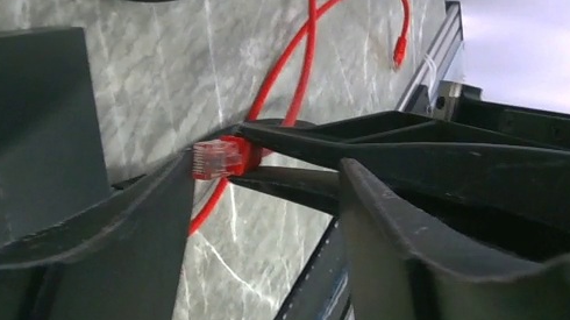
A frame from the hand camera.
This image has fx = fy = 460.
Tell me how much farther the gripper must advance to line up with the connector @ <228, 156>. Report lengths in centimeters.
0.6 cm
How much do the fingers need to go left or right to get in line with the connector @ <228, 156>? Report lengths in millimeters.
13 mm to the left
